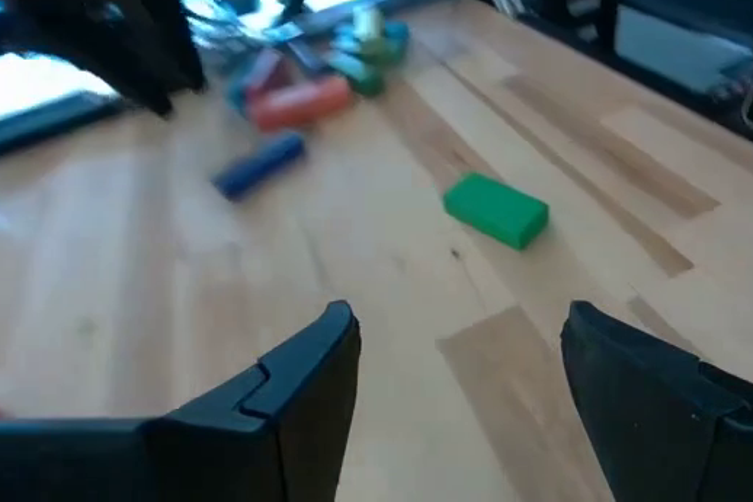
- Distance the end effector must still advance to come level with the green block at x=490, y=205? In millimetres, please.
- Approx. 175mm
- how far is the green block at x=490, y=205 off the gripper centerline, left or right? In millimetres, please.
- Right: 34mm
